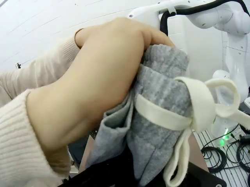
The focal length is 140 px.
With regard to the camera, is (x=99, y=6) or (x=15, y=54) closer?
(x=99, y=6)

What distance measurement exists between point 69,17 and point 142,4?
0.85 meters

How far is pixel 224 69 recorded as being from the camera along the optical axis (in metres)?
1.58

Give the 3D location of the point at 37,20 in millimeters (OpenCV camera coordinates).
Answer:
(-1123, -963, 1393)

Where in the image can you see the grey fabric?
[152, 137]

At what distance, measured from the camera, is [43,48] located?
157.7 centimetres

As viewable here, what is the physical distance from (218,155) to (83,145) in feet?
3.37

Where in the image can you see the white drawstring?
(187, 117)

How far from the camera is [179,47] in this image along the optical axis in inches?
59.67

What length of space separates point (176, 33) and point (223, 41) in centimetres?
67.7

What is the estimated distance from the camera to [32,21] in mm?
1392

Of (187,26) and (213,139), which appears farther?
(187,26)

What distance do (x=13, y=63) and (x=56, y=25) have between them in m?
1.00

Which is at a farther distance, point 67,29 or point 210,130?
point 67,29

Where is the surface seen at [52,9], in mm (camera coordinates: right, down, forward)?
(-870, -1042, 1339)

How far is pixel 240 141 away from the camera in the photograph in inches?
22.73

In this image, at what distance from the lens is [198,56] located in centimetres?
154.1

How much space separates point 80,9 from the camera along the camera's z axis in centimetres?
135.6

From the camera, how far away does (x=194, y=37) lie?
143.1 centimetres
